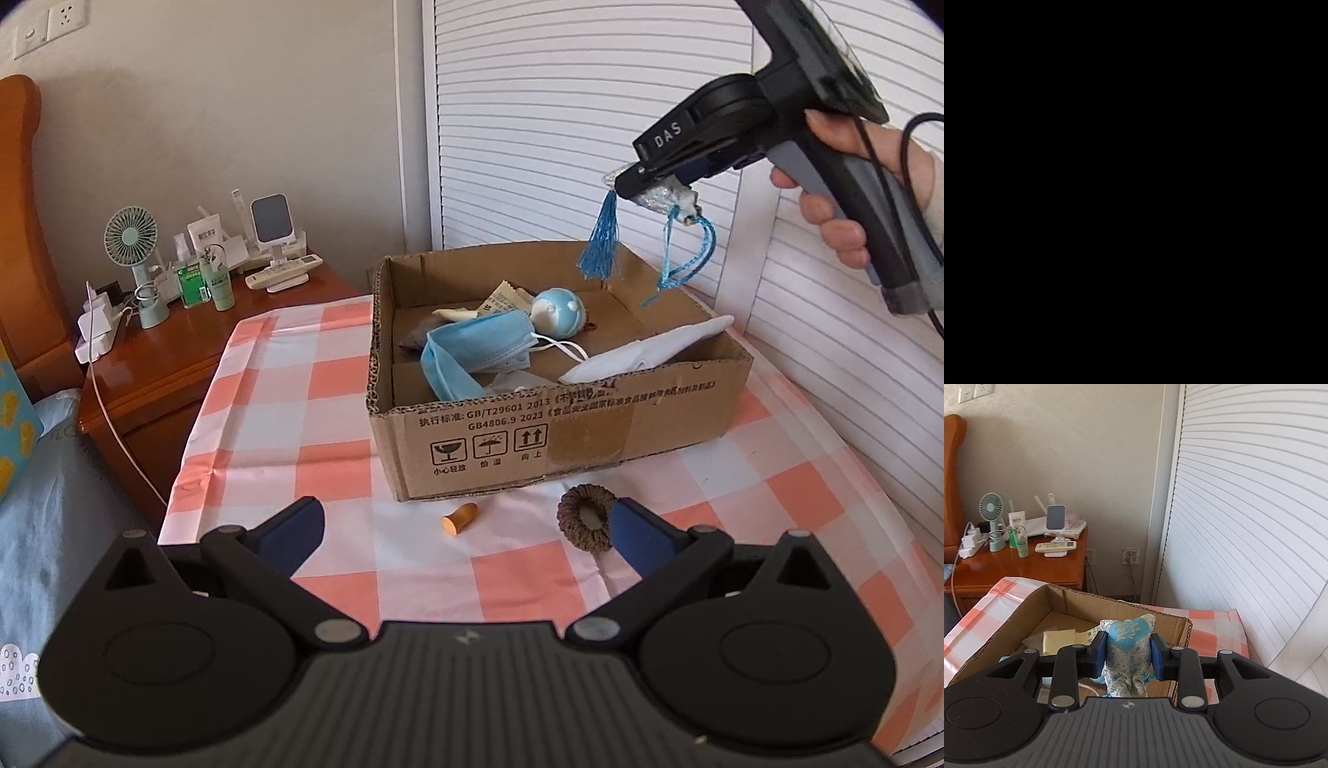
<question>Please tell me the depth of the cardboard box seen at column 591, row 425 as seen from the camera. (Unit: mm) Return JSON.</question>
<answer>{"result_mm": 258}</answer>
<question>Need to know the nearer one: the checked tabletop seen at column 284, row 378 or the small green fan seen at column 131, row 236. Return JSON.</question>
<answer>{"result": "checked tabletop"}</answer>
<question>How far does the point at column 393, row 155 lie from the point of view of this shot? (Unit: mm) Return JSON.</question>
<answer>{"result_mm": 914}</answer>
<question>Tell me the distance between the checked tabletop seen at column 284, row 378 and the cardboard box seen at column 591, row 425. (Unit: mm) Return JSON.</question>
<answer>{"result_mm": 275}</answer>
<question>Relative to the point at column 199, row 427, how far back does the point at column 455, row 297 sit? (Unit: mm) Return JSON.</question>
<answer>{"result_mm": 116}</answer>
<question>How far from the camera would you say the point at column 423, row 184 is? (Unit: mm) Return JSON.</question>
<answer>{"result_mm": 981}</answer>
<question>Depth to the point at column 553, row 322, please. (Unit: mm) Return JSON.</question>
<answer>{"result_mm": 364}</answer>
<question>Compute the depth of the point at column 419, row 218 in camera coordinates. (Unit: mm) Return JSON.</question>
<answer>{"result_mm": 1027}</answer>
